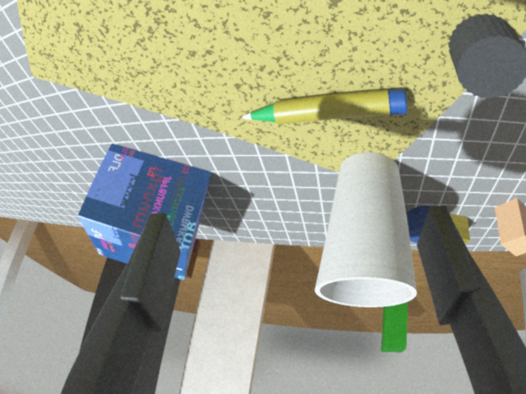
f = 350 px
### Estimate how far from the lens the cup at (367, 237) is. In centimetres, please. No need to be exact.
roughly 20 centimetres

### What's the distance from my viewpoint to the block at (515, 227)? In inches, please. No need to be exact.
roughly 10 inches

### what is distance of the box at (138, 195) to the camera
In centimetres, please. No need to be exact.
roughly 28 centimetres

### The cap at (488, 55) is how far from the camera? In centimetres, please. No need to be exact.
roughly 13 centimetres

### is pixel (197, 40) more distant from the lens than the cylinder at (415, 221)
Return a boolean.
false

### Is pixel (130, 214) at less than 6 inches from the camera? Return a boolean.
false

